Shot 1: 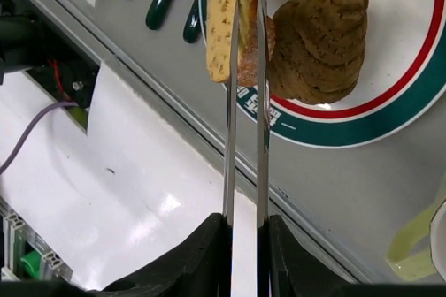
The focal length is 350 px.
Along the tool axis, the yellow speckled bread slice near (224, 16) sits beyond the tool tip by 121 mm.
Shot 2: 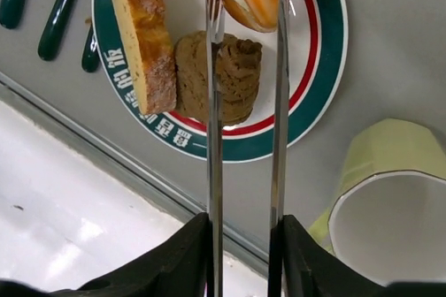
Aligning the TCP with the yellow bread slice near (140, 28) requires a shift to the left.
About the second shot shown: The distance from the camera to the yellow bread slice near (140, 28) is 214 mm.
